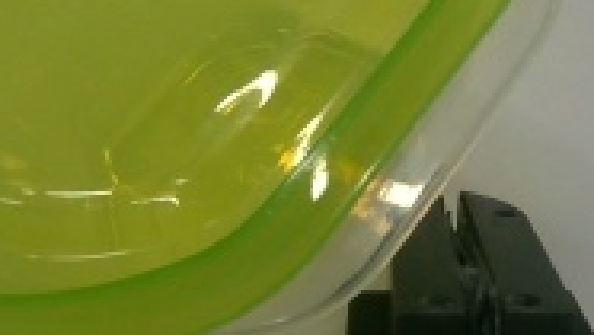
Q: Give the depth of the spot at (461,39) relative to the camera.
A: 13.5 cm.
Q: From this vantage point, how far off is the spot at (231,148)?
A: 14.0 cm.
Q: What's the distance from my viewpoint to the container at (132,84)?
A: 16.4 cm.
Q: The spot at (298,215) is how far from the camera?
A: 12.3 cm.
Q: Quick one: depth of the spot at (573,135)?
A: 12.9 cm.
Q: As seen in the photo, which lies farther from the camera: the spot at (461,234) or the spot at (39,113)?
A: The spot at (39,113).
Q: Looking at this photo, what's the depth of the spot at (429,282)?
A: 8.5 cm.
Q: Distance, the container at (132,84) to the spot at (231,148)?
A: 3.7 cm.
